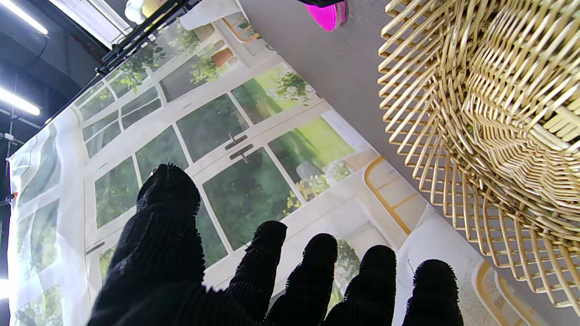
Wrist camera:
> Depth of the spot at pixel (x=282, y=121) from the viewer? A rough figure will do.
Roughly 30 inches
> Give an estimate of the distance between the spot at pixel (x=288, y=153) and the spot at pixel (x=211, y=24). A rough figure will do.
Roughly 31 inches
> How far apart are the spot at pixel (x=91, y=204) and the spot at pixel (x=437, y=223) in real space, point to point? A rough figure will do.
Roughly 37 inches
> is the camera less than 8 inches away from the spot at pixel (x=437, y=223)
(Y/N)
N
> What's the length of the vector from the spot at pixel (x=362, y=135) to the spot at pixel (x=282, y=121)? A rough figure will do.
Roughly 9 inches
